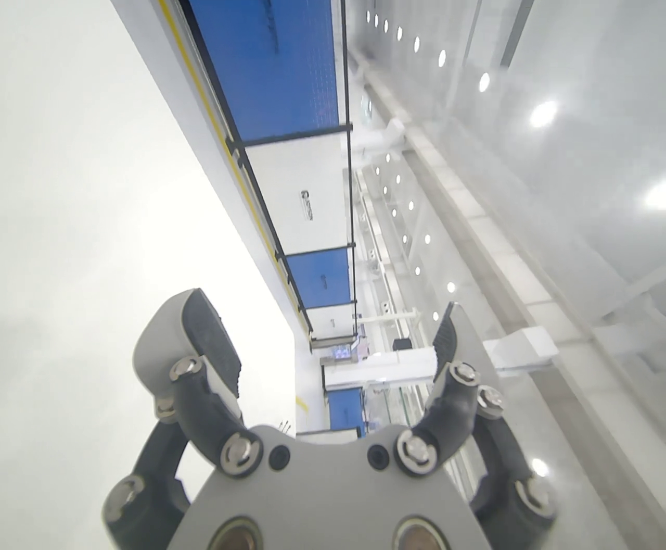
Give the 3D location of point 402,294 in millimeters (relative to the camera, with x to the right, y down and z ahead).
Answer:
(1821, 97, 5639)

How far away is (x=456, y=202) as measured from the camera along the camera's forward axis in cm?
397.5

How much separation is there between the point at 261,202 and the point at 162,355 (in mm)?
2388

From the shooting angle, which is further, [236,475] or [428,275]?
[428,275]

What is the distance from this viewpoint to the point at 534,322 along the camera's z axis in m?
2.865

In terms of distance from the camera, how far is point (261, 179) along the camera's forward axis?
6.818 ft

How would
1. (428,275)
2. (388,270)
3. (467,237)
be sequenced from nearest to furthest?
(467,237) → (428,275) → (388,270)

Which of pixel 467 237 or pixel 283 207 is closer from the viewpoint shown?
pixel 283 207

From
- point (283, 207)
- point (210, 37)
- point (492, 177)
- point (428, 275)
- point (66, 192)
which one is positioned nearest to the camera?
point (66, 192)

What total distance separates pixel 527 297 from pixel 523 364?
0.855 m

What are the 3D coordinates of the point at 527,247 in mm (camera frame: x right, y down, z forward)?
(2739, -587, 3182)

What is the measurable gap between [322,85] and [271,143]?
0.546 meters

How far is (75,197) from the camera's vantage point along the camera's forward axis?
0.659 feet

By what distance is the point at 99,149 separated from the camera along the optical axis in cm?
23.0

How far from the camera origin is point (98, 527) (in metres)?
0.174

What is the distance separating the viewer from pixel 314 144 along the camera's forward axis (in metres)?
1.857

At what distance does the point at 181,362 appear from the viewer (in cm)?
8.5

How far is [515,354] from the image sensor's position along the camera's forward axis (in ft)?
9.462

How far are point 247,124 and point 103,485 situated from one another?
232.4 centimetres

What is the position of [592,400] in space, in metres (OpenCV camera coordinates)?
(2.726, 1.118, 2.291)

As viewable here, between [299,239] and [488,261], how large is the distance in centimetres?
281.1

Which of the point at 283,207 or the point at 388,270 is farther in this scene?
the point at 388,270

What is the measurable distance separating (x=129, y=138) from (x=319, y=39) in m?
1.925
